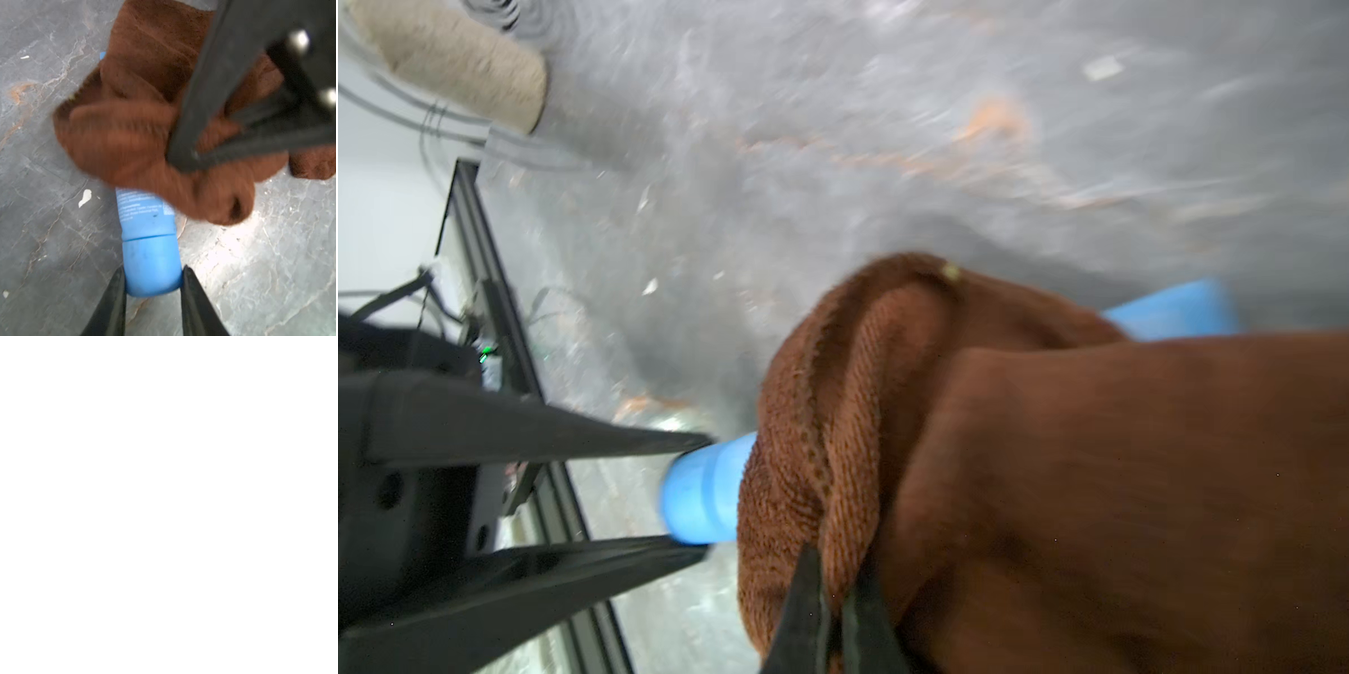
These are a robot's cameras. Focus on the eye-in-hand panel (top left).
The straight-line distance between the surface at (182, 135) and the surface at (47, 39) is 13.2 cm.
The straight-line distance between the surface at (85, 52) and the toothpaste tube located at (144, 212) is 12.3 cm.
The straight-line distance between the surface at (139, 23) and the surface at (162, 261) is 14.0 cm.
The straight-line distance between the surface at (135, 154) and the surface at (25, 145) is 8.2 cm.
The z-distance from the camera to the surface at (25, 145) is 11.6 cm.
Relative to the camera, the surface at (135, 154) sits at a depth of 8.9 cm.
